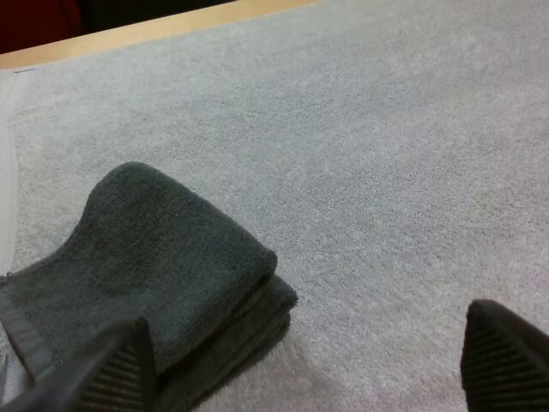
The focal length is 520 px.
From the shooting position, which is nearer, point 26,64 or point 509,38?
point 509,38

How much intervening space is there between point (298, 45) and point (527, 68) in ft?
0.80

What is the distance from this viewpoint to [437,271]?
0.38 meters

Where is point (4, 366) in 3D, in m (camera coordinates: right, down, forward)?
(-0.195, 0.105, 0.366)

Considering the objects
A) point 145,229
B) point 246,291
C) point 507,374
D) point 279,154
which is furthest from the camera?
point 279,154

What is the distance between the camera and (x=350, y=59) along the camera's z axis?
22.43 inches

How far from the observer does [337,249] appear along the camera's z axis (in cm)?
40.3

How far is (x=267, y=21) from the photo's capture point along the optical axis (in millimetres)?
643

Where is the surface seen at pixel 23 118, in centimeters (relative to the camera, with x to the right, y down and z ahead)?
(-28.3, -10.5, 57.0)

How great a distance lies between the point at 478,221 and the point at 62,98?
45.8 centimetres

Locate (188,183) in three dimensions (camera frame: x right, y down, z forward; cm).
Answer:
(-8.7, -2.9, 47.3)

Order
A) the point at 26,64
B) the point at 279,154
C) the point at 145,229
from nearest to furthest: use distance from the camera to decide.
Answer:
the point at 145,229 < the point at 279,154 < the point at 26,64

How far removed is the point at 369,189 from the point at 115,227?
0.688ft

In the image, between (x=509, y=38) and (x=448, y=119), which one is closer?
(x=448, y=119)

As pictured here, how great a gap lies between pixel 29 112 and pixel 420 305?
0.46m

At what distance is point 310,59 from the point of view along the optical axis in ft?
1.90

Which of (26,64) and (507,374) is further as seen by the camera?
(26,64)

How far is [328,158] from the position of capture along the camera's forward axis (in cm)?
47.2

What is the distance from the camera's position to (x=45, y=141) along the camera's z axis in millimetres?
539

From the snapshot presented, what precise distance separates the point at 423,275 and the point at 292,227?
10.9 centimetres

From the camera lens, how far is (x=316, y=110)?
0.52 metres

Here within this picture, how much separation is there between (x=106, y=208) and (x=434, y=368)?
0.23m

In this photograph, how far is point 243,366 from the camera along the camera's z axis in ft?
1.14
